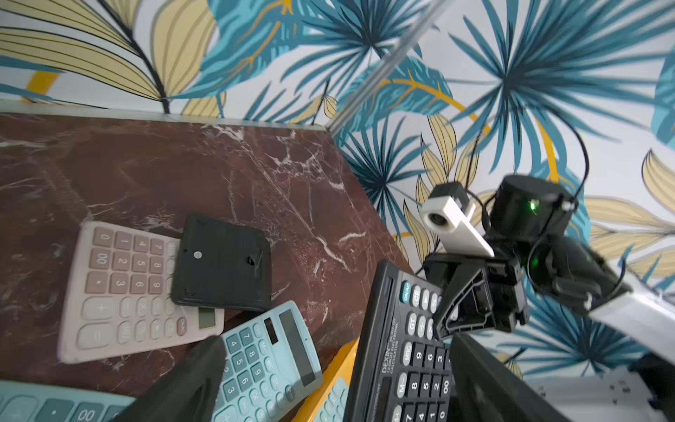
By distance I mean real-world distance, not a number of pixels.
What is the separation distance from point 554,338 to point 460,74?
726mm

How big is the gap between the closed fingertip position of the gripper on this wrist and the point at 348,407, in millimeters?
96

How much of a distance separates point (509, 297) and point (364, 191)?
0.579 metres

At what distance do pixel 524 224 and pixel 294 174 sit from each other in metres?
0.457

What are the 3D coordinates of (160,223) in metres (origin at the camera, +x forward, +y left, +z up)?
(0.331, 0.247, -0.018)

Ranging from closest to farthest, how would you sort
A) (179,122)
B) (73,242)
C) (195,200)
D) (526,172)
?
(73,242)
(195,200)
(179,122)
(526,172)

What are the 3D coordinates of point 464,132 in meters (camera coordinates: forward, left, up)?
(0.660, -0.358, 0.203)

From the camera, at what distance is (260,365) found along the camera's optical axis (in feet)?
1.014

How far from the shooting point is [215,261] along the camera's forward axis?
0.315 metres

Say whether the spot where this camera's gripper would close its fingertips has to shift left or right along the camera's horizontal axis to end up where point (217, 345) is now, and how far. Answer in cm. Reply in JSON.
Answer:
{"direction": "left", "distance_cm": 4.6}

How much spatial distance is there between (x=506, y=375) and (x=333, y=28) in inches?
24.07

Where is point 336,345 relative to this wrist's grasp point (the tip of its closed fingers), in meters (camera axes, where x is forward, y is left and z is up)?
(0.336, 0.001, -0.181)

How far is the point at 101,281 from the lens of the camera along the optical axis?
0.718 ft

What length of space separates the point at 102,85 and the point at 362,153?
2.184 feet

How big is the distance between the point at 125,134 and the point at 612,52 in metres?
0.919

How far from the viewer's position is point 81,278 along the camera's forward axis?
209 mm

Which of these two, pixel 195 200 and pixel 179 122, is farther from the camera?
pixel 179 122

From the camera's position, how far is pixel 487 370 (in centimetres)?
7.3

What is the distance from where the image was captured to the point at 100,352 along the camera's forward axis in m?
0.201

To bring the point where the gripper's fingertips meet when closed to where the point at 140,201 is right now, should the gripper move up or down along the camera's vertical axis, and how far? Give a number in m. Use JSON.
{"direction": "up", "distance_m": 0.062}

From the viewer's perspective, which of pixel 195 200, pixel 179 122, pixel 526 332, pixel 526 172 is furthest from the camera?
pixel 526 332

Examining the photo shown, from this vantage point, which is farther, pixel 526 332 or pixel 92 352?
pixel 526 332

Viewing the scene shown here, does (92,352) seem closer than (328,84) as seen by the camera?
Yes

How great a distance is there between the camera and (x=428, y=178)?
0.741 meters

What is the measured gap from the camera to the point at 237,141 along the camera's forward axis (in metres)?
0.504

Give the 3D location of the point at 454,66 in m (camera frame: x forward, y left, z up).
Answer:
(0.644, -0.320, 0.367)

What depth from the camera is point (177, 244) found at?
306 millimetres
